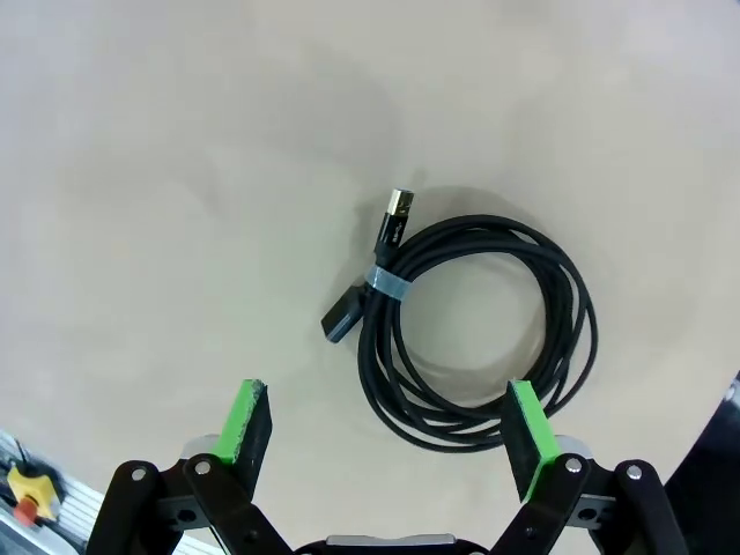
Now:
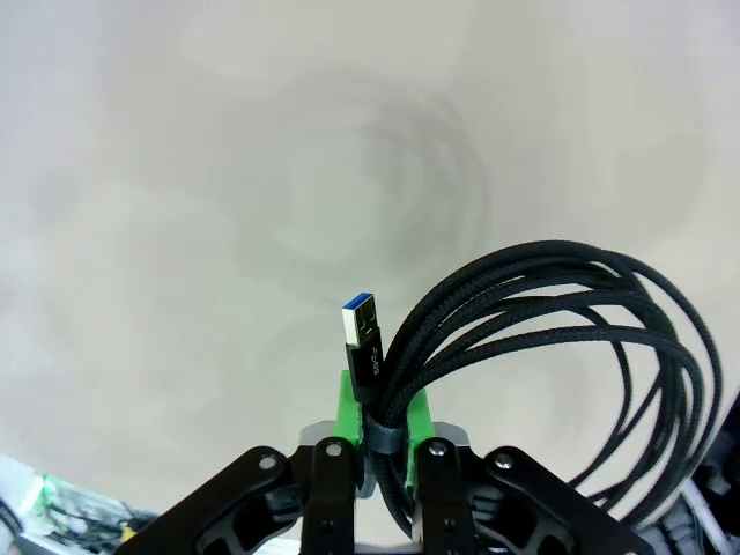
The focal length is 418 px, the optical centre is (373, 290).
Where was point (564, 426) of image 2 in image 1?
[454, 486]
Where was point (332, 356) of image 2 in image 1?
[227, 340]
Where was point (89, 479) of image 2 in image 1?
out of view
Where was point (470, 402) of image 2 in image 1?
[356, 432]
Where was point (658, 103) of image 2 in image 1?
[632, 173]
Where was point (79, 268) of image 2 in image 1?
[25, 179]
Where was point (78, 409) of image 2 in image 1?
out of view
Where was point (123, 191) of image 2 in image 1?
[86, 115]
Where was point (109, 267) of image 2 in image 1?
[50, 186]
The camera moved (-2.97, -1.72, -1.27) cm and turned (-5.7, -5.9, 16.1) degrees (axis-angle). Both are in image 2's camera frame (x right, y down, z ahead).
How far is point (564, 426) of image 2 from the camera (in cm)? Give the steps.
In image 1: (454, 486)
Lens distortion: too large to triangulate
Depth by eye ≈ 29.8 cm
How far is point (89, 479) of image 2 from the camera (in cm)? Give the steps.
In image 1: out of view, so can't triangulate
Depth by eye ≈ 34.7 cm
